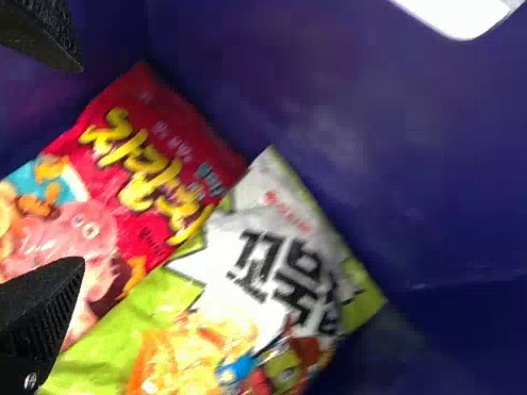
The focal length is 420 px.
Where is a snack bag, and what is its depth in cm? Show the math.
Location: (127, 185)
Opposite edges: (34, 160), (141, 279)
Apparent size = sqrt((141 - 34)^2 + (279 - 160)^2) = 160 px
Real size: about 12.5 cm
Depth = focal length * real size / apparent size = 420 * 12.5 / 160 = 32.8 cm
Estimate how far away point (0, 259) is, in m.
0.296
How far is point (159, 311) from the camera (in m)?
0.297
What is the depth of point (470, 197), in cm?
23.8
